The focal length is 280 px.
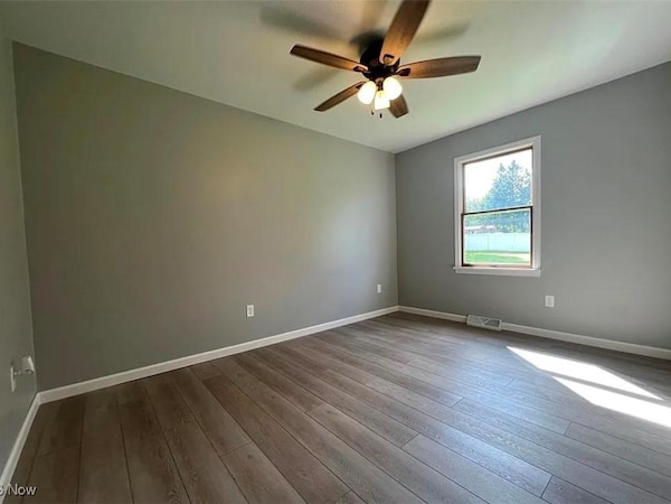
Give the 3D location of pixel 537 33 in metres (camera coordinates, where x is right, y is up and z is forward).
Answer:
(1.44, 1.56, 2.05)

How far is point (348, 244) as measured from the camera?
157 inches

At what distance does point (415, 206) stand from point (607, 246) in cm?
224

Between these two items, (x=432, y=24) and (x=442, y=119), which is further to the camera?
(x=442, y=119)

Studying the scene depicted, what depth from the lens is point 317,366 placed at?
8.37 ft

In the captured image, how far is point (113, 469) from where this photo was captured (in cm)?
137

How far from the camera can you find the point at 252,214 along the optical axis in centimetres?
304

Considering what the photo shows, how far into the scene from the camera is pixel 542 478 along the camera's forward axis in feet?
4.26

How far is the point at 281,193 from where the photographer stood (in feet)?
10.7

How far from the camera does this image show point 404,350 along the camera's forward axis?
2927 mm

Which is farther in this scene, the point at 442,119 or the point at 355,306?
the point at 355,306

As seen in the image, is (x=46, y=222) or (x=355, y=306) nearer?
(x=46, y=222)

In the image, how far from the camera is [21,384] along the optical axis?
1649 millimetres

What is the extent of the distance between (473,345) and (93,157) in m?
3.88

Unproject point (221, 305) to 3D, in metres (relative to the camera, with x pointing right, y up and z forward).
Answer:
(-1.16, -0.54, 2.82)

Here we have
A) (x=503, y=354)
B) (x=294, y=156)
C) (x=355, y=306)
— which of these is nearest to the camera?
(x=503, y=354)

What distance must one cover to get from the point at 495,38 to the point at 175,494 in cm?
335

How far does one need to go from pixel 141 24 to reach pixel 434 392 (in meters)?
3.24

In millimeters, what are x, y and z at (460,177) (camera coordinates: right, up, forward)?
(1715, 1025, 3921)

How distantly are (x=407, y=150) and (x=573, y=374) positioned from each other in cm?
348

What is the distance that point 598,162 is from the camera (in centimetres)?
284

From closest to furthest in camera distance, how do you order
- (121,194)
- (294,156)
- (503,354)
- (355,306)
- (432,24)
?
(432,24), (121,194), (503,354), (294,156), (355,306)

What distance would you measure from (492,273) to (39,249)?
447 centimetres
